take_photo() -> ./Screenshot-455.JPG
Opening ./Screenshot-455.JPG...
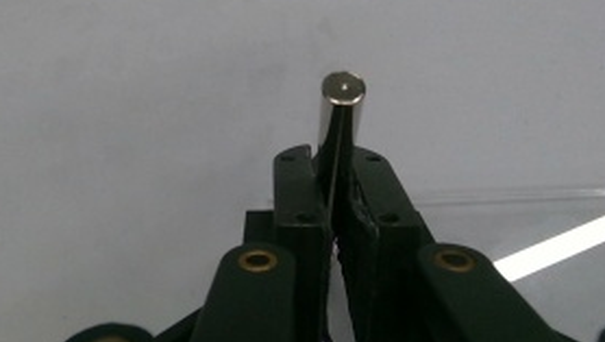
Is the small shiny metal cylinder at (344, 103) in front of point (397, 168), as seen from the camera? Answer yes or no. Yes
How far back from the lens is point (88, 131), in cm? 14.7
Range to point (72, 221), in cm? 13.2
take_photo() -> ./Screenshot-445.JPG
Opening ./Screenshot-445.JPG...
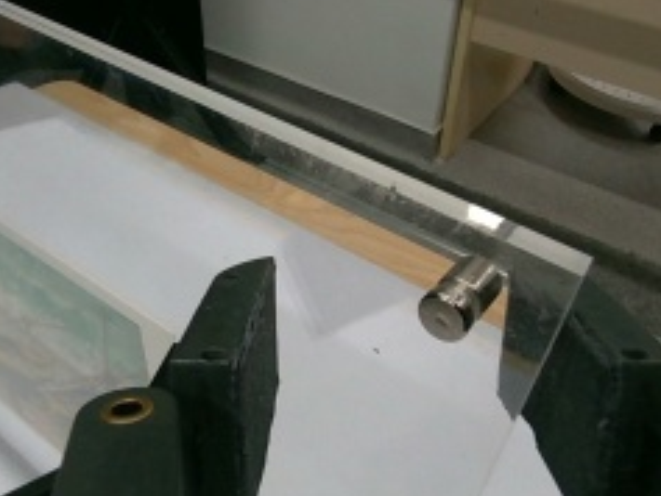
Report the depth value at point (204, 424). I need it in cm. 7.0
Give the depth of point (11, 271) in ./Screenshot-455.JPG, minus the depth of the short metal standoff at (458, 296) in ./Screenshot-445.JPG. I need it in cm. 4.8
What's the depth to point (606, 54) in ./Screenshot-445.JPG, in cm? 119.9
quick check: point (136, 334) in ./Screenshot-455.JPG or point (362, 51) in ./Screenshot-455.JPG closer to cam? point (136, 334) in ./Screenshot-455.JPG
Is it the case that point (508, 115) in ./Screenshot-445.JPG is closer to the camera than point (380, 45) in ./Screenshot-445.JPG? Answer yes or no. No
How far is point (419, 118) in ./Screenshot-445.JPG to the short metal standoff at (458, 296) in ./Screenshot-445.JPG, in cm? 149.1
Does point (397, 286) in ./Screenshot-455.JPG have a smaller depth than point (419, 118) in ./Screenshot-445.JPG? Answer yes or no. Yes
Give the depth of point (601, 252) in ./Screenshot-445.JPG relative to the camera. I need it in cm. 131.3
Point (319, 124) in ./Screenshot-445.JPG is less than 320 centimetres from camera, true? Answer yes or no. Yes
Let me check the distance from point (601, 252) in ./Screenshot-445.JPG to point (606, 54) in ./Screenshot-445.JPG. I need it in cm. 41.3
